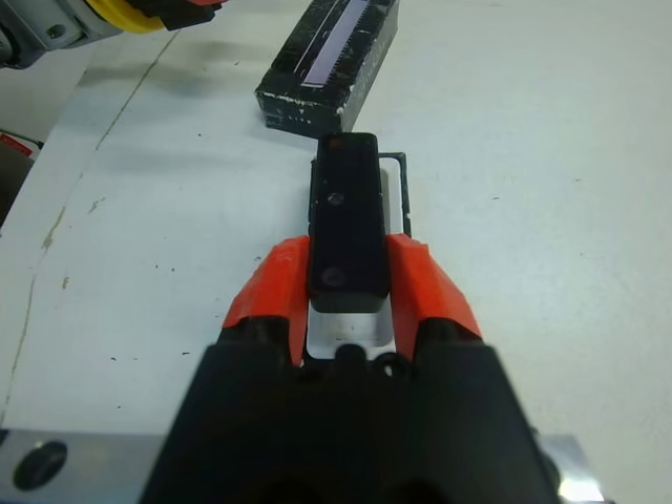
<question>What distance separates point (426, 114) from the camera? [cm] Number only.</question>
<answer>19.1</answer>
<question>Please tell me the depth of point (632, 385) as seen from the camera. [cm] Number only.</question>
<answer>13.4</answer>
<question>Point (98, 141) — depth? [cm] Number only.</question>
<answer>20.5</answer>
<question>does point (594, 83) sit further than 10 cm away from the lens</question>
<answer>yes</answer>
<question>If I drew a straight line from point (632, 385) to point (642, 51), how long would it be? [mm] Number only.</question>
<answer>212</answer>
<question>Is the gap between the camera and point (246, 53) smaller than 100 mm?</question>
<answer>no</answer>
